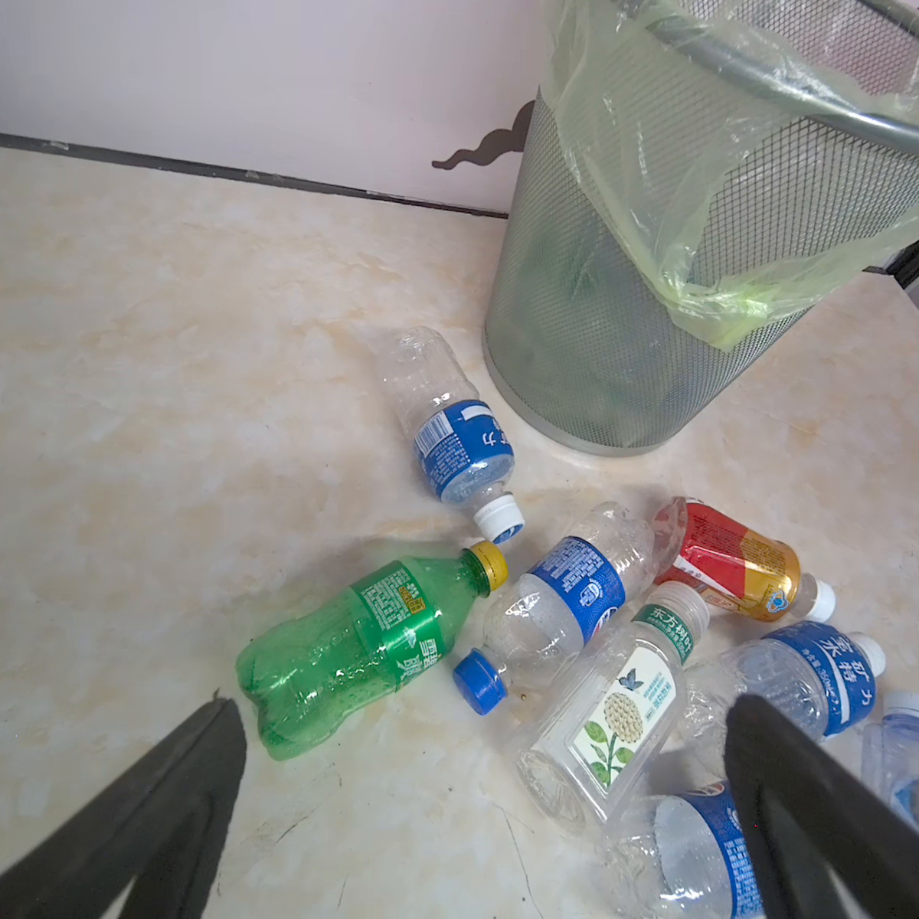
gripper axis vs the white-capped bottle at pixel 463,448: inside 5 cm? No.
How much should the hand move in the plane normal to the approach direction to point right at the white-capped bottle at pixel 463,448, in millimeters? Go 7 mm left and 72 mm down.
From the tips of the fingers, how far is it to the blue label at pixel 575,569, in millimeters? 236 mm in a straight line.
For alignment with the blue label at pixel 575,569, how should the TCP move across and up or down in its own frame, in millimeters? Move the gripper 63 mm right and 125 mm down.
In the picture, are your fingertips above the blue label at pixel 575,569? No.
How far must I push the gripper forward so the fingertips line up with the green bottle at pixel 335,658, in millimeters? Around 128 mm forward.
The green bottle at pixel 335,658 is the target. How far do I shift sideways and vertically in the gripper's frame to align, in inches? Shift 2.8 in left and 4.9 in down.
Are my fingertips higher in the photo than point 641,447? No.
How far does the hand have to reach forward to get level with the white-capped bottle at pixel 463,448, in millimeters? 244 mm more.
